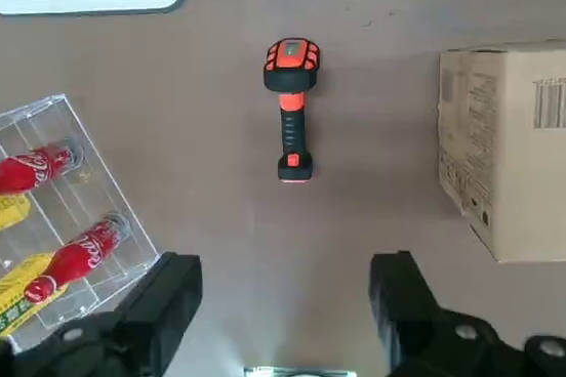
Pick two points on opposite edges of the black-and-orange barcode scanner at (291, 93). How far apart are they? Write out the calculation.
Real size ~ 20.1 cm
Opposite edges: (291, 38), (291, 181)
Size in pixels = 181 - 38 = 143 px
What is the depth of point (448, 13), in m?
0.556
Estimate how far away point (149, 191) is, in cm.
64.5
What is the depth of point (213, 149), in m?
0.621
